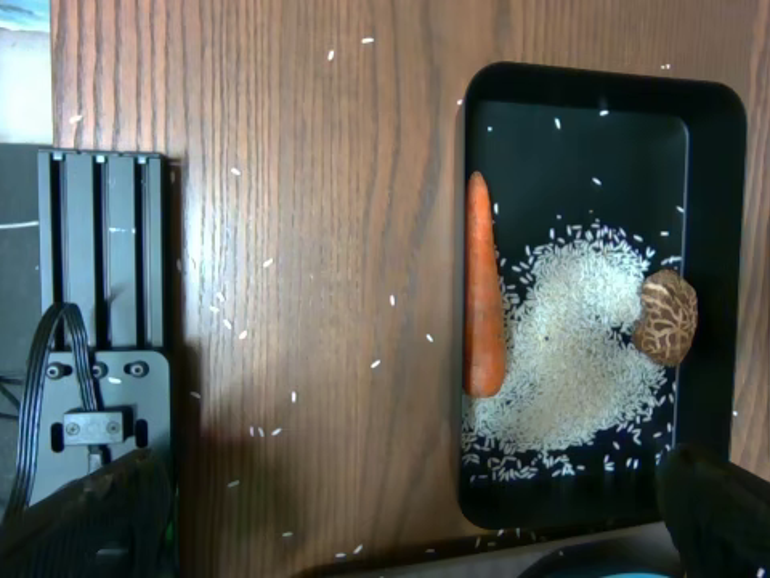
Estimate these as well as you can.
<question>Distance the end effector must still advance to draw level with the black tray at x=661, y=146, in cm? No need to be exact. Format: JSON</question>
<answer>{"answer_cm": 29}</answer>
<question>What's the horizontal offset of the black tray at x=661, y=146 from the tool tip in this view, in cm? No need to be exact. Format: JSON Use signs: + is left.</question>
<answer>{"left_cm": -17}</answer>
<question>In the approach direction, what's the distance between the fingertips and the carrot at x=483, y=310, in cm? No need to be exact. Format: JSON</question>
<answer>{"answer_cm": 20}</answer>
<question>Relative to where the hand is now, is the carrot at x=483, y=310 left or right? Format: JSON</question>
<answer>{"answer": "right"}</answer>
